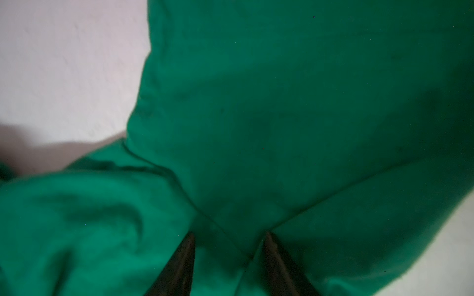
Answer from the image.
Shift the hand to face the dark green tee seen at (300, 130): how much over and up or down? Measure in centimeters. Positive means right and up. (+4.0, +5.5)
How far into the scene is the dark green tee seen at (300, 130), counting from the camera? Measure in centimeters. 8.9
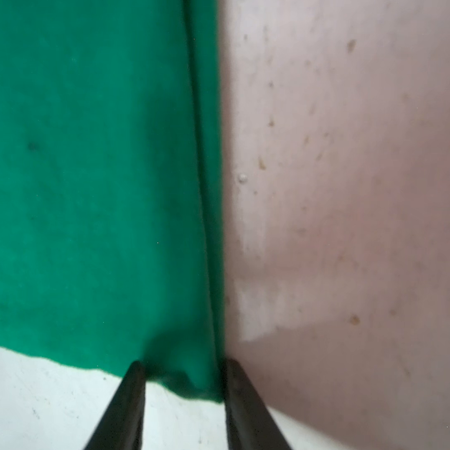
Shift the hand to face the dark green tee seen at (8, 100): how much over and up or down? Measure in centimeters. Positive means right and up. (-5.2, +7.8)
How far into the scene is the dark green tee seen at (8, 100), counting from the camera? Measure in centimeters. 8.5
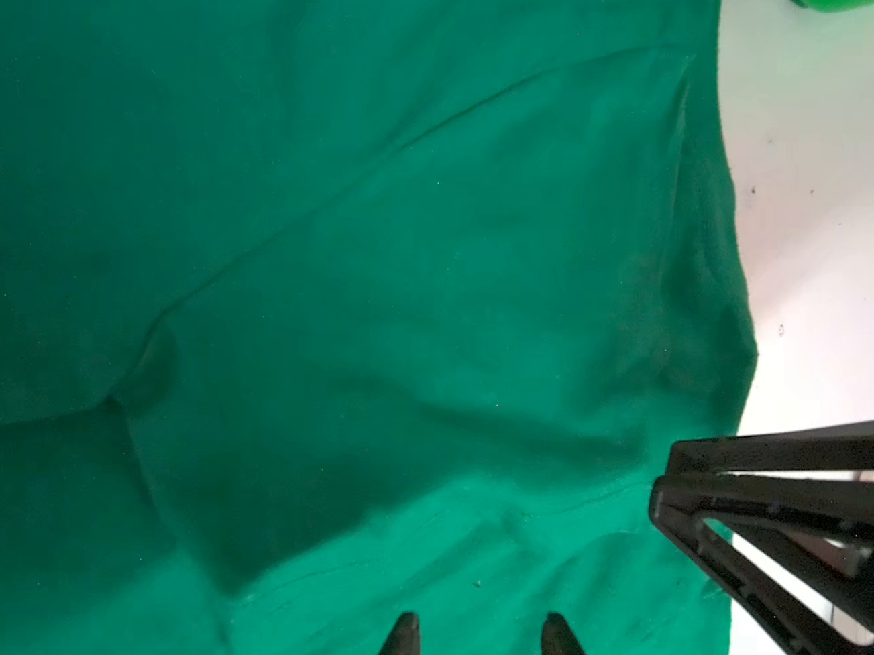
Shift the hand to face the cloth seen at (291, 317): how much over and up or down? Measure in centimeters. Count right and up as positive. (-4.7, +5.0)
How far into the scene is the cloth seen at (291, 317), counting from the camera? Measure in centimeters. 11.8
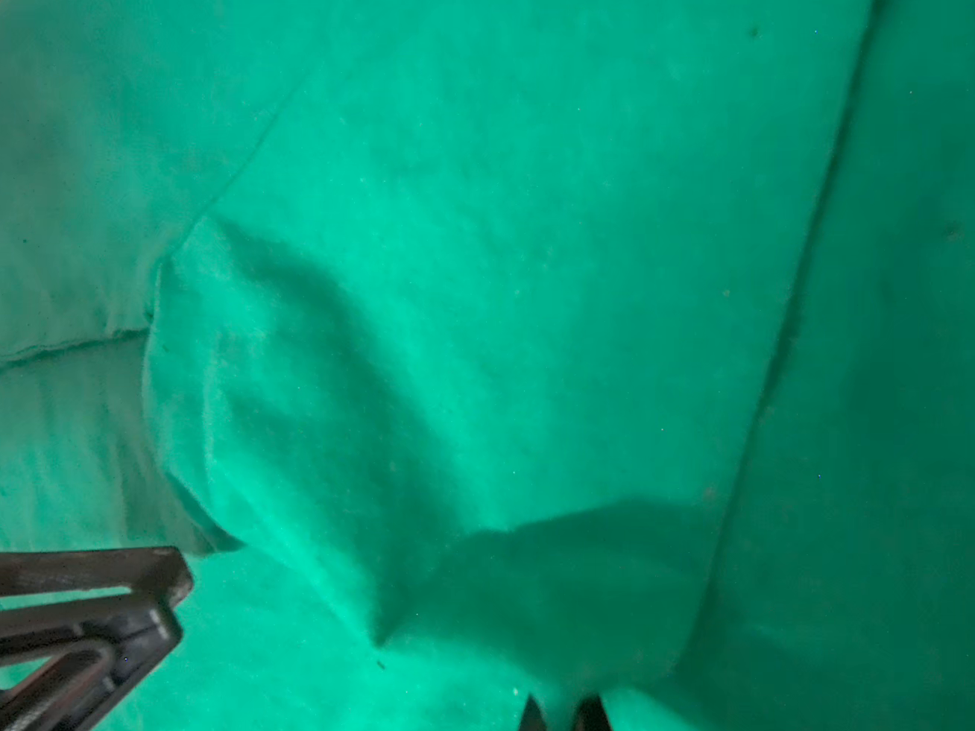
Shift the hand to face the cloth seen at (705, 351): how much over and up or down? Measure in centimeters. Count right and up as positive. (+2.6, +5.9)
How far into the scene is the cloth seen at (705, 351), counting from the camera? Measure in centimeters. 8.6
